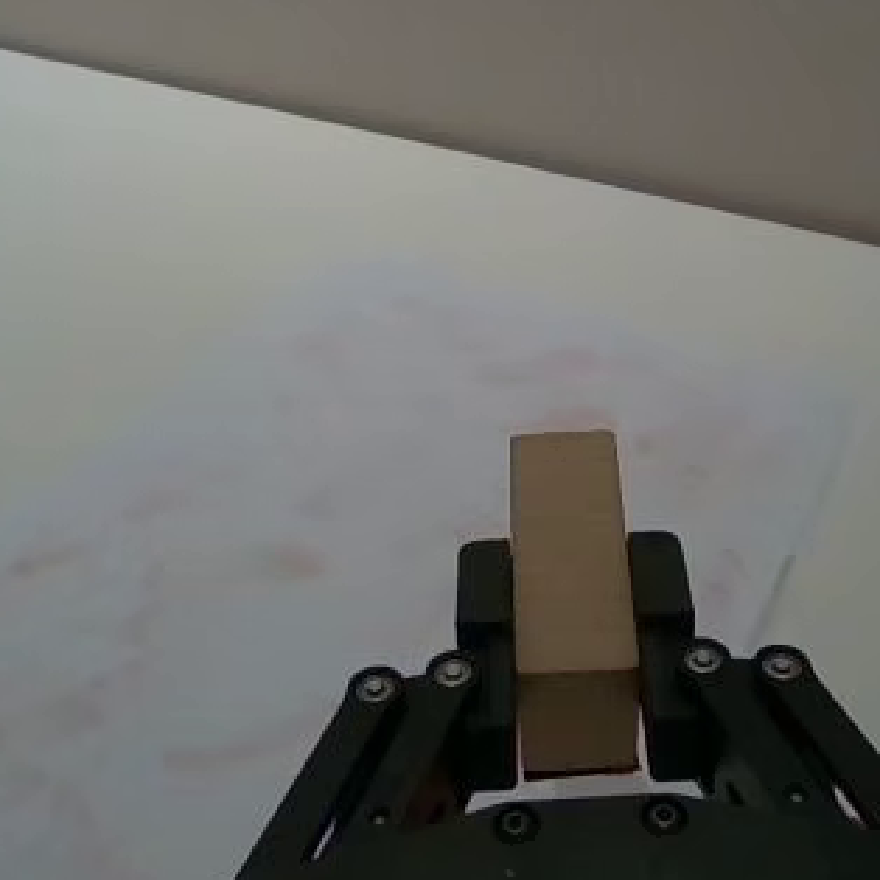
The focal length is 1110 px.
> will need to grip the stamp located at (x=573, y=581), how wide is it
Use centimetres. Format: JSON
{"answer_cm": 1.8}
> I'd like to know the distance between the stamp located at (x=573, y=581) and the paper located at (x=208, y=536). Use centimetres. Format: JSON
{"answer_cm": 17.5}
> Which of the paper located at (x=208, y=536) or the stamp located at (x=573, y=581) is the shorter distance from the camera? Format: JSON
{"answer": "stamp"}
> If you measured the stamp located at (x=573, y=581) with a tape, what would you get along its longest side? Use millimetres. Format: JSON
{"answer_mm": 52}
